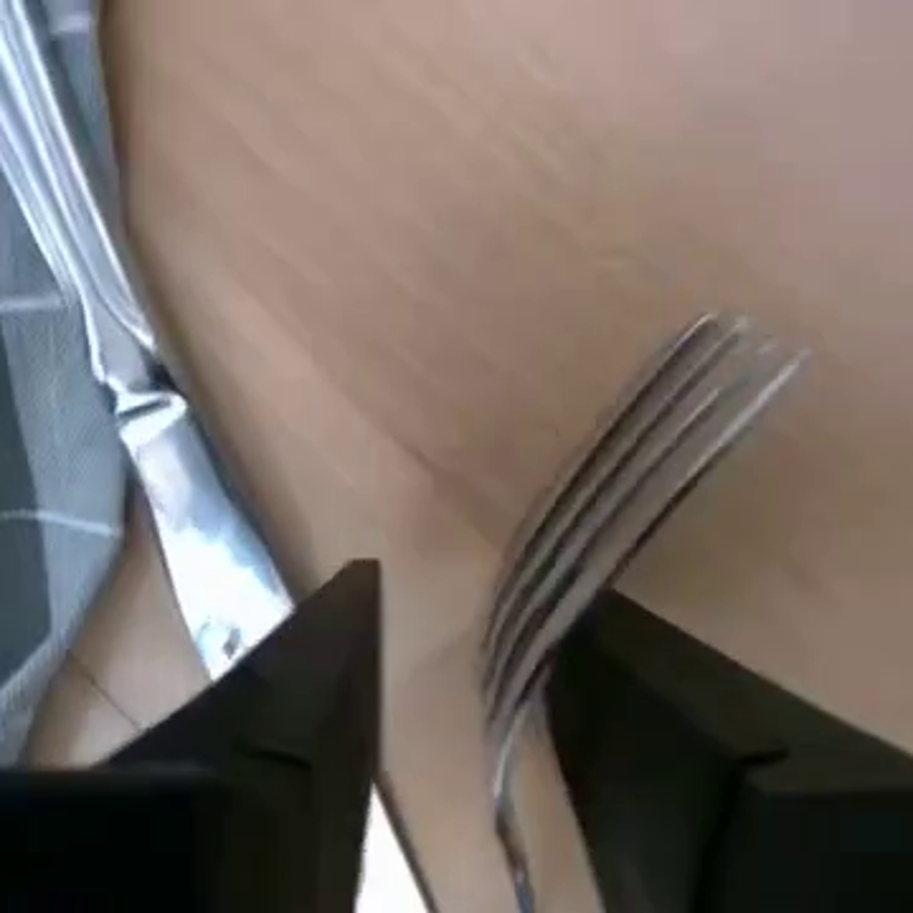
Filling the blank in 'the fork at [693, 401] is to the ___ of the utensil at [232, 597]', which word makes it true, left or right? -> right
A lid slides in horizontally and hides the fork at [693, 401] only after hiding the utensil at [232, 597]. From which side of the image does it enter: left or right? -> left
